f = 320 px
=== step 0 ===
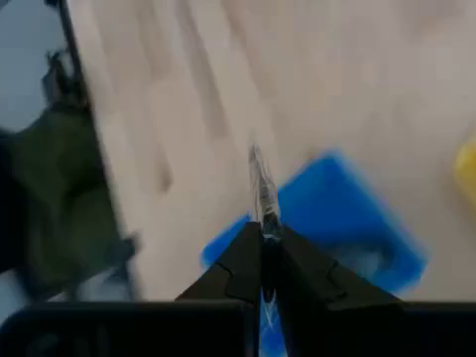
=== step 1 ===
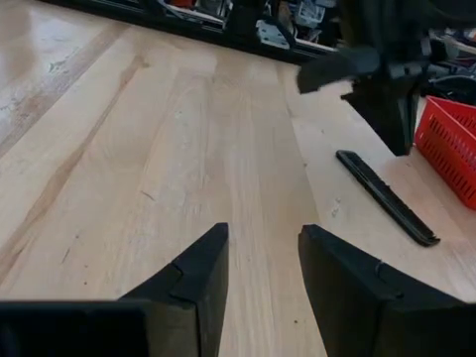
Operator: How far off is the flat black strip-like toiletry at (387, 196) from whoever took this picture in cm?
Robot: 29.2 centimeters
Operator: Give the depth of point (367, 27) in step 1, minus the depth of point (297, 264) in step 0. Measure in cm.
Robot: 17.8 centimeters
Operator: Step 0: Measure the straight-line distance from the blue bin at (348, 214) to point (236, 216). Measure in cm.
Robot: 11.8 centimeters
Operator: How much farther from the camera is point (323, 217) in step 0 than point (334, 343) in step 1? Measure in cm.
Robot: 23.8 centimeters
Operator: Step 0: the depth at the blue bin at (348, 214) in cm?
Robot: 30.8 centimeters
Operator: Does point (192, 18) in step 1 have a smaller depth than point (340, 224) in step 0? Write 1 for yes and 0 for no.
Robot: 0
